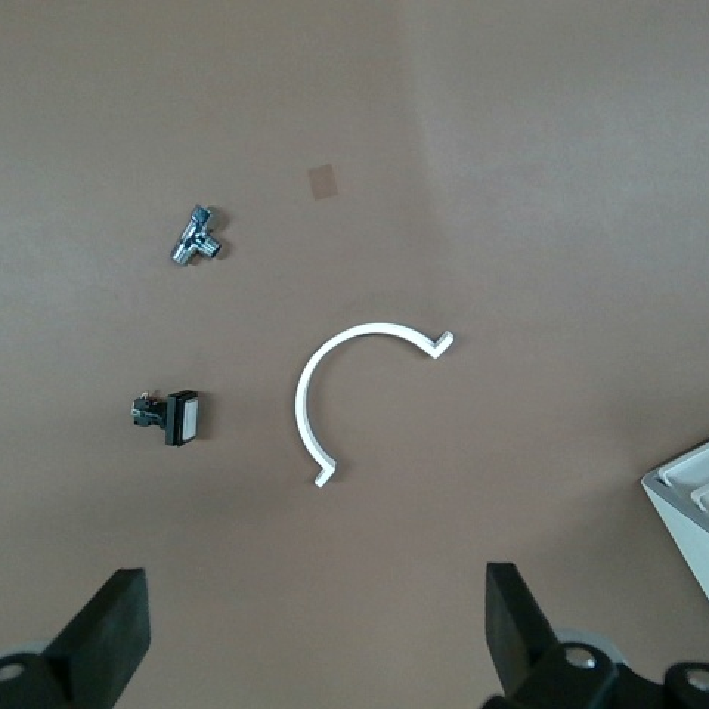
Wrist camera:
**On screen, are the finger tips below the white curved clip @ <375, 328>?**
Yes.

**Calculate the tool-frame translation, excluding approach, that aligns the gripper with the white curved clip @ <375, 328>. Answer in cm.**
In gripper coordinates, pointing the fingers straight at the white curved clip @ <375, 328> calls for a shift of 2.9 cm right and 5.9 cm up.

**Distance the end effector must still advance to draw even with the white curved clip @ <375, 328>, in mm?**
The white curved clip @ <375, 328> is 404 mm ahead.

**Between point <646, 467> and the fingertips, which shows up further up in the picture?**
Point <646, 467> is further up in the picture.

